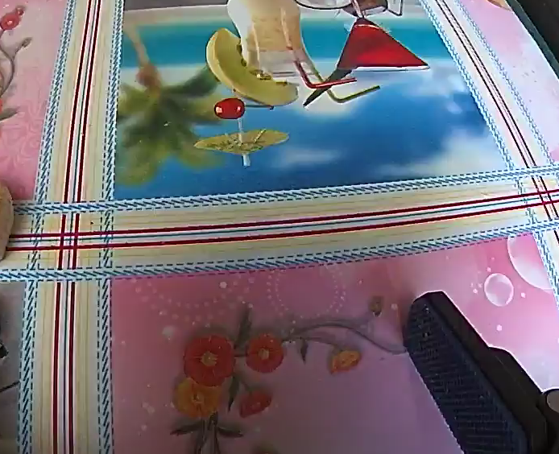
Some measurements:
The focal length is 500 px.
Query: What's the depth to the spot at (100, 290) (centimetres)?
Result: Somewhere near 11.6 centimetres.
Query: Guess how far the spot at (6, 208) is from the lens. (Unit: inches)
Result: It's about 4.3 inches away.
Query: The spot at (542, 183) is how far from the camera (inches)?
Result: Maybe 5.9 inches.
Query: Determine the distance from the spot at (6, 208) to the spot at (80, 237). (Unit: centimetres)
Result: Straight line: 2.1 centimetres.
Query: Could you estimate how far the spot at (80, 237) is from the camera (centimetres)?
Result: I'd say 12.1 centimetres.
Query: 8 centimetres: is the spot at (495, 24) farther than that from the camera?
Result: yes
